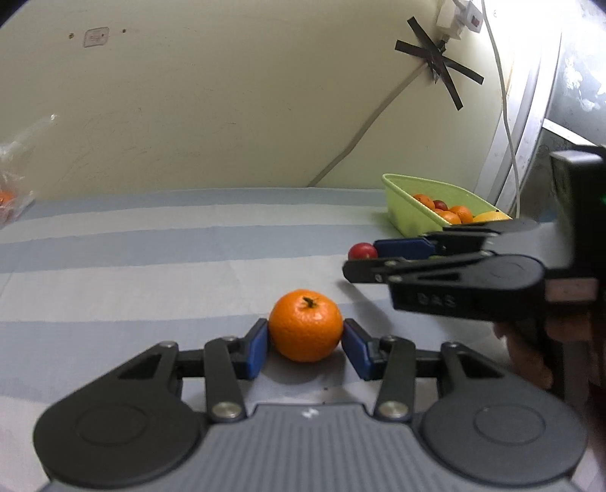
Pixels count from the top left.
Camera distance of the point at [438, 91]?
(a) 40.3cm
(b) 23.3cm
Answer: (a)
what is distance of the point at [305, 265] to the camera
(a) 7.9cm
(b) 42.0cm
(c) 24.1cm
(d) 13.8cm
Answer: (c)
What's the z-distance of the point at [162, 99] from the camera?
(a) 43.3cm
(b) 27.4cm
(c) 68.6cm
Answer: (b)
